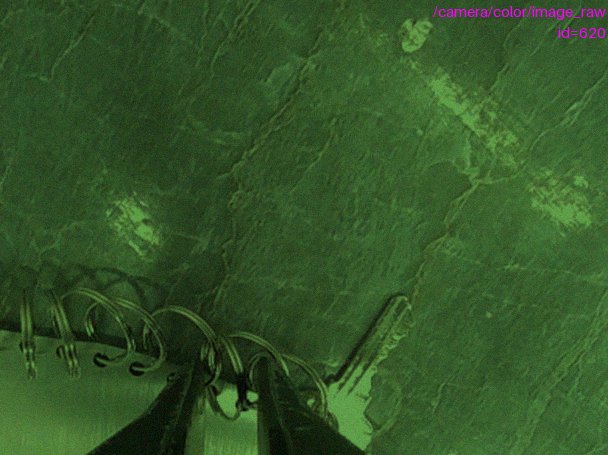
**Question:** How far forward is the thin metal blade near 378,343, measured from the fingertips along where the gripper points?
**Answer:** approximately 0.4 inches

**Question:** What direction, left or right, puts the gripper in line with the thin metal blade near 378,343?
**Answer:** right

